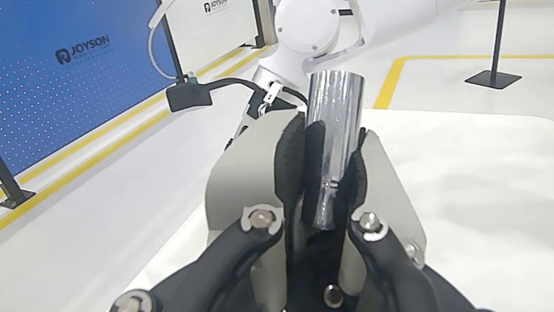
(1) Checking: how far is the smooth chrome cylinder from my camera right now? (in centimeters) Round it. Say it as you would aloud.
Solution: Twelve centimetres.
